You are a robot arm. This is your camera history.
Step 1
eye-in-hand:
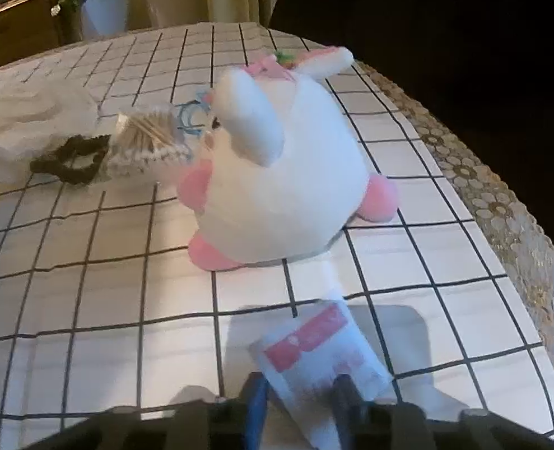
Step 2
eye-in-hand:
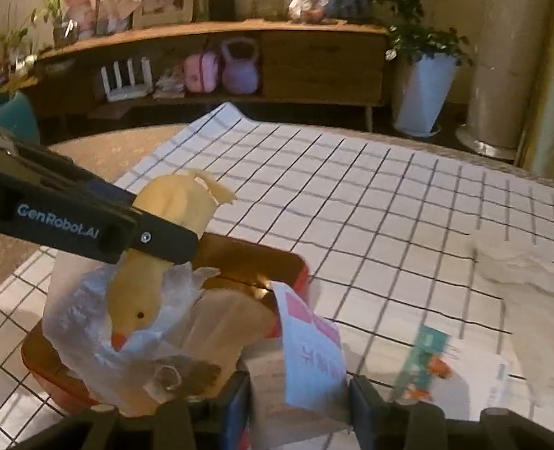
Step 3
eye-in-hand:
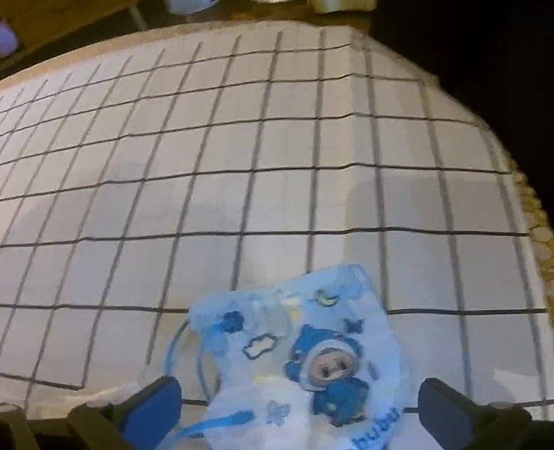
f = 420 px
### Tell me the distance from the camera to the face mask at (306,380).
About 16.4 cm.

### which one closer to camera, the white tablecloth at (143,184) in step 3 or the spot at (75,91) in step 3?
The white tablecloth at (143,184) in step 3.

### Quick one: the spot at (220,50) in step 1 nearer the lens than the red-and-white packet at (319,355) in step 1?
Nope.

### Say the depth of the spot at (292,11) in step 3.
About 137.6 cm.

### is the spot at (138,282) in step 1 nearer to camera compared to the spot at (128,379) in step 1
Nope.

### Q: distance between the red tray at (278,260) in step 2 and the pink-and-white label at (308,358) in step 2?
About 22.2 cm.

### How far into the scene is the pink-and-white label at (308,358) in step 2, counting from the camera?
About 12.8 cm.

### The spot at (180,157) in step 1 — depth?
About 27.2 cm.

